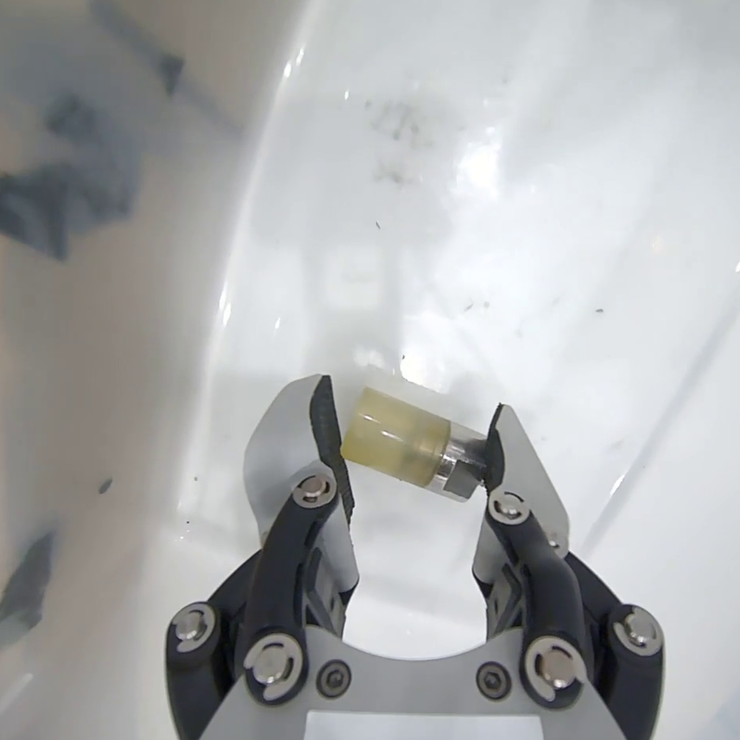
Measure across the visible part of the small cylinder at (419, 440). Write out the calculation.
True span ≈ 2.5 cm
Edges: (404, 481), (431, 413)
Span in pixels = √((431 - 404)² + (481 - 413)²) = 73 px
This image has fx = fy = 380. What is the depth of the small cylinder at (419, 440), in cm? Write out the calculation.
Distance = focal length · true span / span in pixels = 380 · 2.5 / 73 = 13.0 cm
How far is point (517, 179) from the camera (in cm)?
12.0
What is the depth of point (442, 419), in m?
0.130
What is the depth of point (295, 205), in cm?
11.9
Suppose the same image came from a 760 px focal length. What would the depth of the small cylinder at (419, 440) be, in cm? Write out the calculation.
Distance = focal length · true span / span in pixels = 760 · 2.5 / 73 = 26.0 cm
